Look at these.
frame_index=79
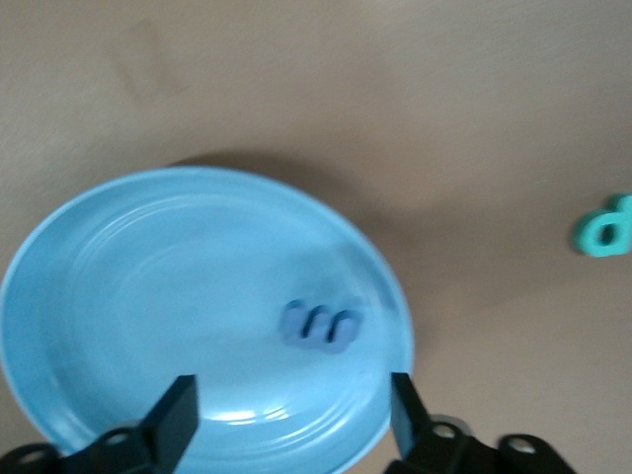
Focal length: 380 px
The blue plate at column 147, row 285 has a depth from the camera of 194 mm.
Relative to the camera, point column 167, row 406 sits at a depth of 127 mm.
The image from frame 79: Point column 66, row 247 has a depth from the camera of 175 mm.
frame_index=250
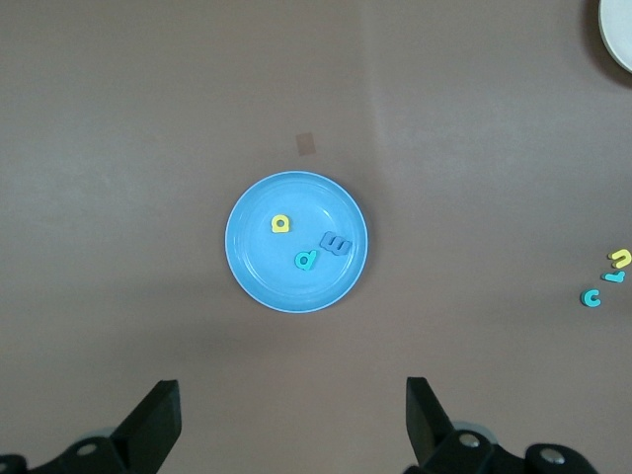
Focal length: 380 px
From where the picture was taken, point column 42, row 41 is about 539 mm away.
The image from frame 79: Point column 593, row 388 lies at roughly 230 mm from the camera.
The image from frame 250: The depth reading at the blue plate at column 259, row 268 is 554 mm.
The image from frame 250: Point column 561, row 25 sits 514 mm from the camera.
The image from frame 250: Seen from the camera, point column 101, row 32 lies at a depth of 534 mm.
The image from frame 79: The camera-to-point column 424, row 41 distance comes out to 162 mm.
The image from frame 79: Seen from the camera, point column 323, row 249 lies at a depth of 187 mm.
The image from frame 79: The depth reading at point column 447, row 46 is 163 mm.
